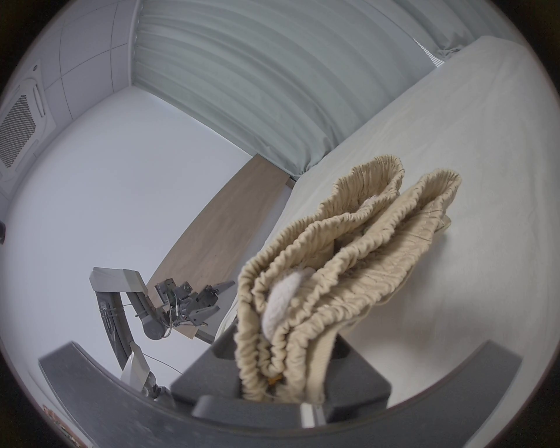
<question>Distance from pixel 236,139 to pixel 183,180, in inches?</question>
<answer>They're about 25.1 inches apart.</answer>
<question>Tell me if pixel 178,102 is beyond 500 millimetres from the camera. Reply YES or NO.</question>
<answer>YES</answer>
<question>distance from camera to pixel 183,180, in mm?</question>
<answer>Somewhere near 1002 millimetres.</answer>
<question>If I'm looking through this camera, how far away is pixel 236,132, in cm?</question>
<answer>123.1 centimetres, roughly.</answer>
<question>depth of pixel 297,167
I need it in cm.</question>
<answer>133.5 centimetres.</answer>
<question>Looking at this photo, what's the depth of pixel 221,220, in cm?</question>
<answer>Pixel 221,220 sits about 99.9 centimetres away.</answer>
